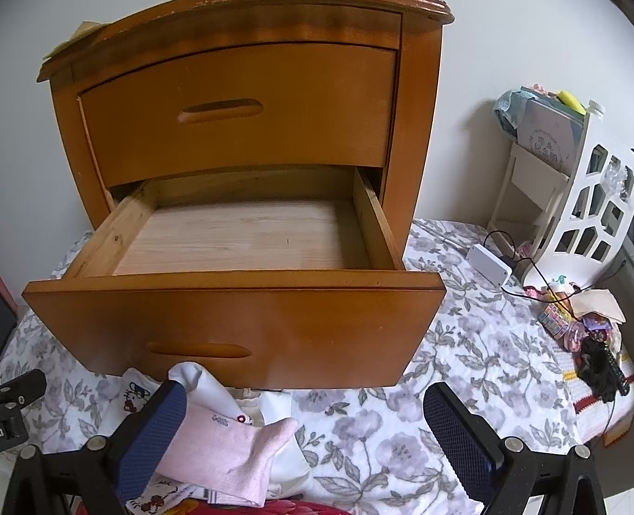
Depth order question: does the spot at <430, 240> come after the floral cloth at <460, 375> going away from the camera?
yes
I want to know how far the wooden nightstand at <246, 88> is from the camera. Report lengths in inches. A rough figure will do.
10 inches
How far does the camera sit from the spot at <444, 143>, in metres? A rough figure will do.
0.65 metres
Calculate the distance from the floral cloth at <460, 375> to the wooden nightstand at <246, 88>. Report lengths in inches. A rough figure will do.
20 inches
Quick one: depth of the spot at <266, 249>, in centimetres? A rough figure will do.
36 centimetres
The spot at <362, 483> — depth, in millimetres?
276 millimetres
